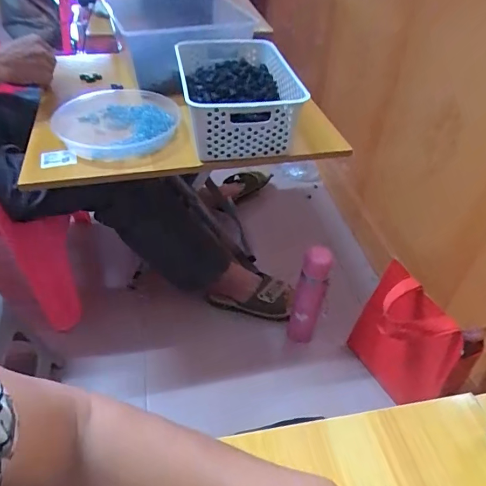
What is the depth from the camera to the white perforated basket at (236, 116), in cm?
78.3
